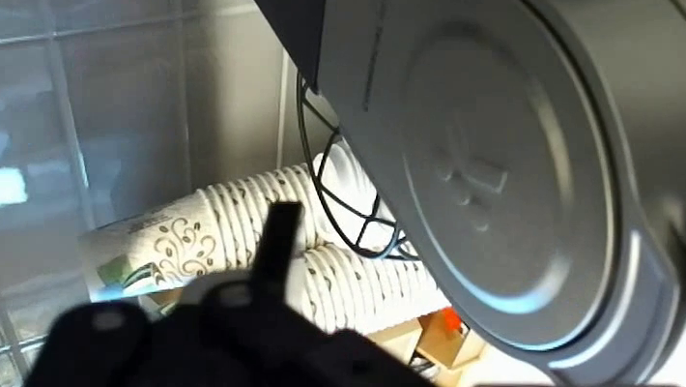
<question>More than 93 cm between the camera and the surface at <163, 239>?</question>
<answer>no</answer>
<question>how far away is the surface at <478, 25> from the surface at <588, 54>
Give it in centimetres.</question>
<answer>About 3.7 cm, straight-line.</answer>
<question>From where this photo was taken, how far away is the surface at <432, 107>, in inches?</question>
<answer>8.5 in, roughly.</answer>
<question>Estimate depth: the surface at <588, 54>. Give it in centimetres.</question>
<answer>Around 15.4 cm.</answer>
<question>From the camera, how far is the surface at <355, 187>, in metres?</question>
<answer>That's 0.557 m.</answer>
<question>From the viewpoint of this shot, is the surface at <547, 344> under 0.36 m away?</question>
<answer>yes</answer>
